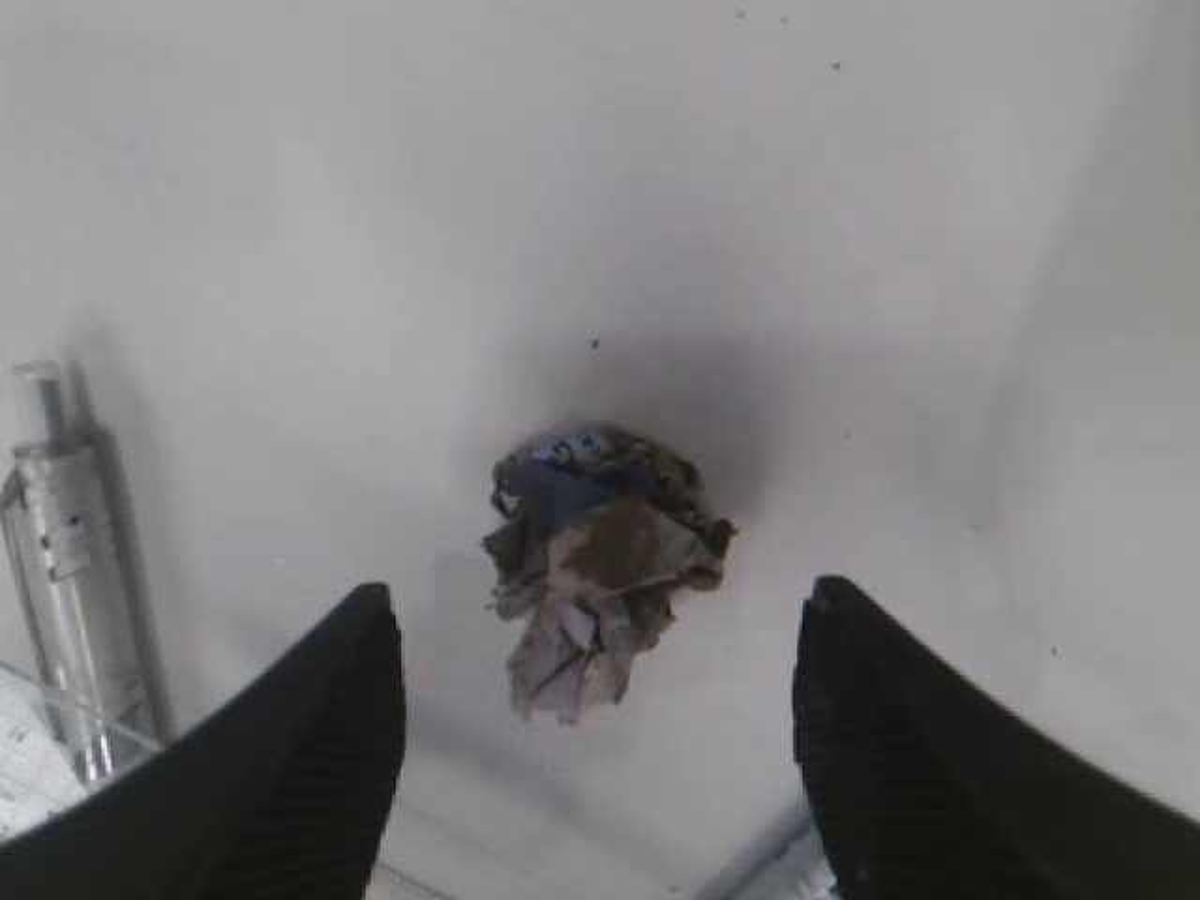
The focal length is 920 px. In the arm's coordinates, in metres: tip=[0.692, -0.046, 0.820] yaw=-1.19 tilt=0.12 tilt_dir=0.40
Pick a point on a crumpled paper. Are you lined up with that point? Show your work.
Crumpled paper: pixel (600, 565)
Where the gripper would land: (594, 602)
Gap right in the image ≈ 0.002 m
Gap up in the image ≈ 0.005 m
Image right, in the arm's axes = (cos(yaw), sin(yaw)) = (cos(-1.19), sin(-1.19)) = (0.372, -0.928)
Image up, in the arm's axes = (-sin(yaw), cos(yaw)) = (0.928, 0.372)
Move = gap right × image right + gap up × image up = 0.002 × (0.372, -0.928) + 0.005 × (0.928, 0.372) = (0.005, 0.000) m
Goal = tip + move = (0.692, -0.046) + (0.005, 0.000) = (0.697, -0.046) m
Distance to move = √(0.005² + 0.000²) = 0.005 m
Lined up (within 0.02 m)? 0.005 < 0.02, so yes
